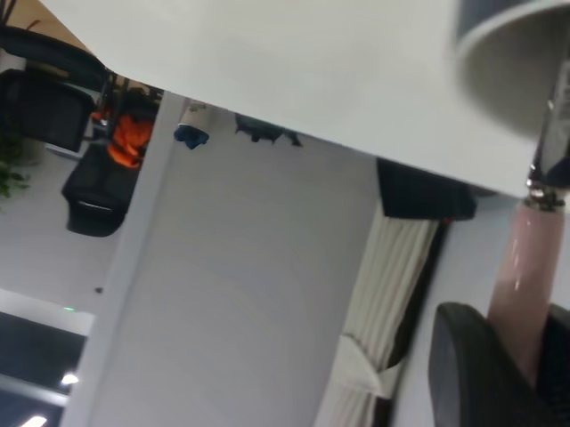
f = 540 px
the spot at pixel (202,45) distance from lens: 46 centimeters
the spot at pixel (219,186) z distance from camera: 164 centimeters
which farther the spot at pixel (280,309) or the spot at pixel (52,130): the spot at pixel (52,130)
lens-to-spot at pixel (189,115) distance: 158 centimeters
